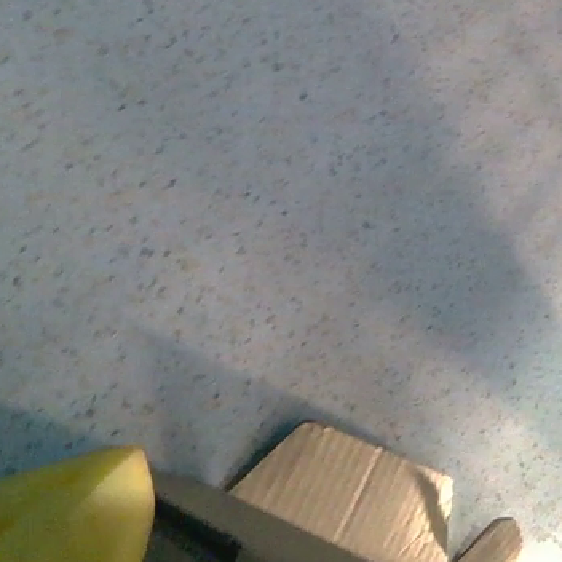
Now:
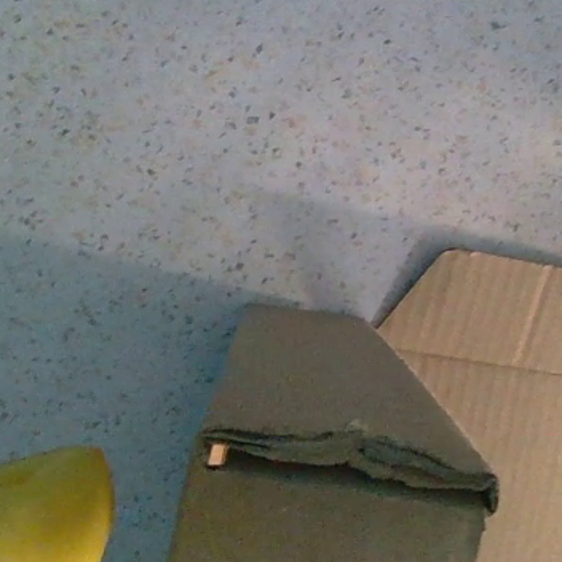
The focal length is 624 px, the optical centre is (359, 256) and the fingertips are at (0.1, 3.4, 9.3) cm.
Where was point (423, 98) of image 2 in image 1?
[303, 272]
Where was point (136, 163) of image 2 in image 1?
[2, 268]
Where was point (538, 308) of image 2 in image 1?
[364, 488]
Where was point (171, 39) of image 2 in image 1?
[86, 144]
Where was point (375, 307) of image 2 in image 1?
[222, 474]
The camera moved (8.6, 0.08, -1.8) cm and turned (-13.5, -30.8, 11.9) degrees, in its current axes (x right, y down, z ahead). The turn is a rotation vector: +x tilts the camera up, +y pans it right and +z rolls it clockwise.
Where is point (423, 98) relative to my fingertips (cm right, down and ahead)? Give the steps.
Match in image 1: (303, 272)
Lens distortion: small
With the camera's turn undone = (303, 272) rotated by (13.5, 30.8, -11.9) degrees = (649, 88)
Disparity in x = 649 − 423 = 226 px
Pixels from centre = 649 − 359 = 290 px
Depth = (focal length × move right − pixels from centre × move ahead) ÷ disparity = (624 × 8.6 − 290 × (-1.8)) ÷ 226 = (5366.4 − (-522)) ÷ 226 = 5888.4 ÷ 226 = 26.1 cm
Right of the camera = (x − centre x) × depth ÷ focal length = (423 − 359) × 26.1 ÷ 624 = 2.7 cm
Down from the camera = (y − centre y) × depth ÷ focal length = (98 − 256) × 26.1 ÷ 624 = -6.6 cm
Offset = (right, down, depth) − fingertips = (2.7, -6.6, 26.1) − (0.1, 3.4, 9.3) = (2.6, -10.0, 16.8) cm
Between the fingers? no
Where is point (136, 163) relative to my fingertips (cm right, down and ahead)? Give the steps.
Match in image 1: (2, 268)
Lens distortion: small
With the camera's turn undone = (2, 268) rotated by (13.5, 30.8, -11.9) degrees = (362, 157)
Disparity in x = 362 − 136 = 226 px
Pixels from centre = 362 − 359 = 3 px
Depth = (focal length × move right − pixels from centre × move ahead) ÷ disparity = (624 × 8.6 − 3 × (-1.8)) ÷ 226 = (5366.4 − (-5.4)) ÷ 226 = 5371.8 ÷ 226 = 23.8 cm
Right of the camera = (x − centre x) × depth ÷ focal length = (136 − 359) × 23.8 ÷ 624 = -8.5 cm
Down from the camera = (y − centre y) × depth ÷ focal length = (163 − 256) × 23.8 ÷ 624 = -3.5 cm
Offset = (right, down, depth) − fingertips = (-8.5, -3.5, 23.8) − (0.1, 3.4, 9.3) = (-8.6, -6.9, 14.5) cm
Between the fingers? no
